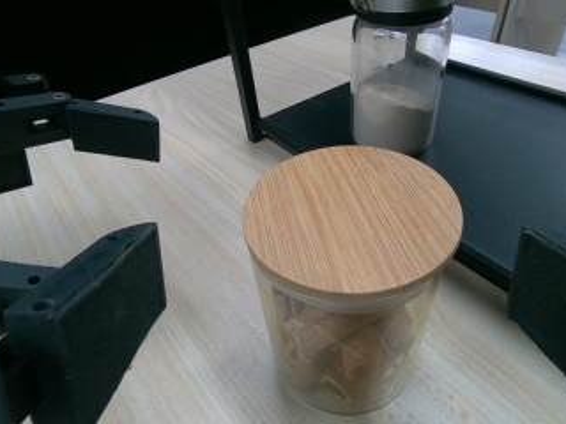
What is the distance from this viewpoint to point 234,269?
0.210m

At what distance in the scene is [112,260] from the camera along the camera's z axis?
7.2cm

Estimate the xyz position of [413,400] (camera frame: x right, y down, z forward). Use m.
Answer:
(0.052, 0.075, 0.150)

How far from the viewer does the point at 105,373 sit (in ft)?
0.228

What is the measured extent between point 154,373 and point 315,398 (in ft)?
0.237

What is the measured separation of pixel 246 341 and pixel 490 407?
0.103 metres

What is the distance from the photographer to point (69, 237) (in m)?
0.244

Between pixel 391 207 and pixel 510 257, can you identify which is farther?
pixel 510 257

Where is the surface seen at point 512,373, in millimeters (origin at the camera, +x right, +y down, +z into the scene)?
(94, 66, 153)

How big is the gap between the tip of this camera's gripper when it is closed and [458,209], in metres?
0.043

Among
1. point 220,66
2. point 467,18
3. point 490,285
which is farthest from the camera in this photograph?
point 467,18

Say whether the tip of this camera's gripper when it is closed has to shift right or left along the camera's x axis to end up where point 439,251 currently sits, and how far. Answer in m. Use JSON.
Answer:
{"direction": "right", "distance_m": 0.030}

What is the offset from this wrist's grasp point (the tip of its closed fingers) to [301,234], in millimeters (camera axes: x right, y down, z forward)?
(-8, 0, 4)

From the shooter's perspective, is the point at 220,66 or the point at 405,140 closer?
the point at 405,140

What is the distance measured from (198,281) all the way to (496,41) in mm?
1689

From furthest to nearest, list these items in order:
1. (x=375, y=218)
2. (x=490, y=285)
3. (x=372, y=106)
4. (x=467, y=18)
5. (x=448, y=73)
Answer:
(x=467, y=18)
(x=448, y=73)
(x=372, y=106)
(x=490, y=285)
(x=375, y=218)

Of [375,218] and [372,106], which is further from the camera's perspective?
[372,106]

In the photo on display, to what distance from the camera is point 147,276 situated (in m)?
0.083

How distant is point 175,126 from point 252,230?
0.831 ft

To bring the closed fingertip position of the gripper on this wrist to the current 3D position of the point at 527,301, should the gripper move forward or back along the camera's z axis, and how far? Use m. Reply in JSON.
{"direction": "back", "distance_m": 0.027}

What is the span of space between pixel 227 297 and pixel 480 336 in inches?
4.73

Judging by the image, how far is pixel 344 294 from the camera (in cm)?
10.0

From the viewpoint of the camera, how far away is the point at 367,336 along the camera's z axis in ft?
0.378

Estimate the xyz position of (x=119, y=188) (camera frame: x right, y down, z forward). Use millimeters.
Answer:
(-116, -17, 279)

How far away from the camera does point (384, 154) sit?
144 millimetres

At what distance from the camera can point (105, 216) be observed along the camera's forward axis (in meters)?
0.257

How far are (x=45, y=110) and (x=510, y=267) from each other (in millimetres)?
225
